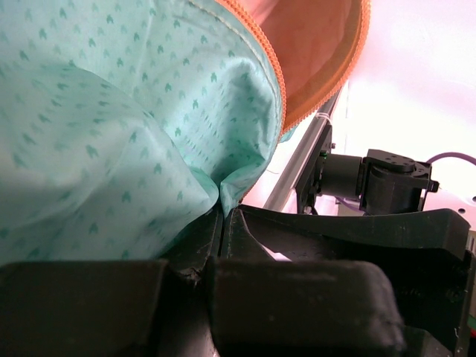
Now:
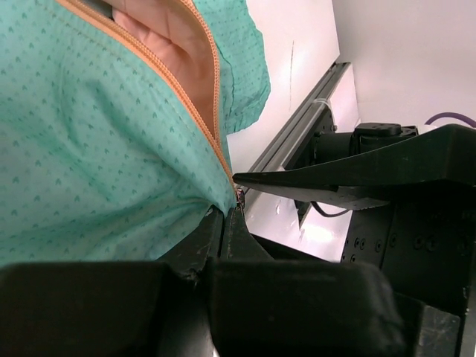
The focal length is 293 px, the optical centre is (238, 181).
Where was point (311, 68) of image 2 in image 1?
hidden
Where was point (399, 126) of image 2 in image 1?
[413, 162]
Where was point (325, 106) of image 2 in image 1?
[327, 122]
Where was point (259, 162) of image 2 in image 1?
[278, 185]
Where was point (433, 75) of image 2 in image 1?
[424, 105]
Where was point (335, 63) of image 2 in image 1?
hidden
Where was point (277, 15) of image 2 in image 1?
hidden
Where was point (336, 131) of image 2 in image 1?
[331, 147]
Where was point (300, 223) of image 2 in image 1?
hidden
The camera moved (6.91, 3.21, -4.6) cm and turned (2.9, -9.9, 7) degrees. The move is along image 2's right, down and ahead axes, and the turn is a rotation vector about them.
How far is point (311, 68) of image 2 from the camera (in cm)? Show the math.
Same point in image 1: hidden, so can't triangulate
Depth by eye ~ 46.6 cm
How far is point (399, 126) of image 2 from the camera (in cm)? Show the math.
Same point in image 1: (413, 162)
Lens distortion: small
Corrected for the turn = (413, 162) rotated by (-2.9, 9.9, -7) degrees = (486, 148)
Parallax in x = 486 - 399 = 87 px
Pixels from centre = 486 - 238 = 248 px
Depth = (focal length * move right - pixels from centre * move ahead) / parallax = (293 * 6.91 - 248 * (-4.6)) / 87 = (2024.63 - (-1140.8)) / 87 = 3165.43 / 87 = 36.4 cm
